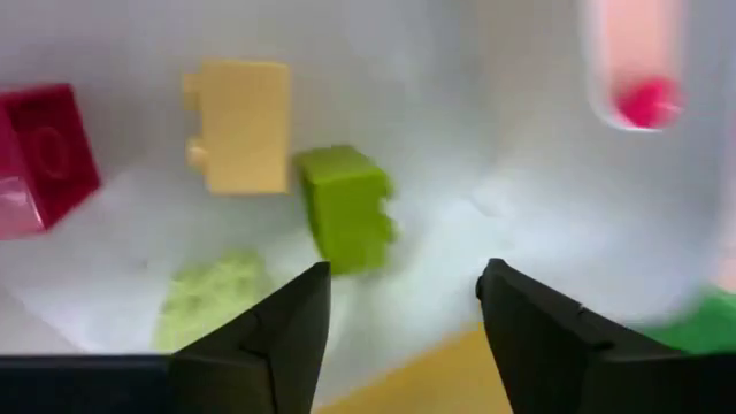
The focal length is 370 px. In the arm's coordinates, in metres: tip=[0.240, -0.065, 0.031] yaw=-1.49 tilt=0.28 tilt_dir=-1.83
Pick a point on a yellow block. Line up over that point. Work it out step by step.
Yellow block: pixel (239, 127)
Going straight down, the gripper lands at: (390, 250)
Offset right in the image ~ -0.041 m
Offset up in the image ~ 0.043 m
Image right, in the arm's axes = (cos(yaw), sin(yaw)) = (cos(-1.49), sin(-1.49)) = (0.081, -0.997)
Image up, in the arm's axes = (-sin(yaw), cos(yaw)) = (0.997, 0.081)
Move = offset right * image right + offset up * image up = -0.041 * (0.081, -0.997) + 0.043 * (0.997, 0.081) = (0.040, 0.044) m
Target = tip + move = (0.240, -0.065) + (0.040, 0.044) = (0.280, -0.021) m
Length of the move = sqrt(0.040**2 + 0.044**2) = 0.059 m
Lined up to begin with (within 0.02 m)? 0.059 >= 0.02, so no
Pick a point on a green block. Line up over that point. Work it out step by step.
Green block: pixel (344, 207)
Going straight down, the gripper lands at: (390, 250)
Offset right in the image ~ -0.015 m
Offset up in the image ~ 0.017 m
Image right, in the arm's axes = (cos(yaw), sin(yaw)) = (cos(-1.49), sin(-1.49)) = (0.081, -0.997)
Image up, in the arm's axes = (-sin(yaw), cos(yaw)) = (0.997, 0.081)
Move = offset right * image right + offset up * image up = -0.015 * (0.081, -0.997) + 0.017 * (0.997, 0.081) = (0.016, 0.016) m
Target = tip + move = (0.240, -0.065) + (0.016, 0.016) = (0.256, -0.049) m
Length of the move = sqrt(0.016**2 + 0.016**2) = 0.023 m
Lined up to begin with (within 0.02 m)? 0.023 >= 0.02, so no
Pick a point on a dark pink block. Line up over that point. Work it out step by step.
Dark pink block: pixel (41, 155)
Going straight down, the gripper lands at: (390, 250)
Offset right in the image ~ -0.089 m
Offset up in the image ~ 0.037 m
Image right, in the arm's axes = (cos(yaw), sin(yaw)) = (cos(-1.49), sin(-1.49)) = (0.081, -0.997)
Image up, in the arm's axes = (-sin(yaw), cos(yaw)) = (0.997, 0.081)
Move = offset right * image right + offset up * image up = -0.089 * (0.081, -0.997) + 0.037 * (0.997, 0.081) = (0.030, 0.092) m
Target = tip + move = (0.240, -0.065) + (0.030, 0.092) = (0.270, 0.027) m
Length of the move = sqrt(0.030**2 + 0.092**2) = 0.097 m
Lined up to begin with (within 0.02 m)? 0.097 >= 0.02, so no
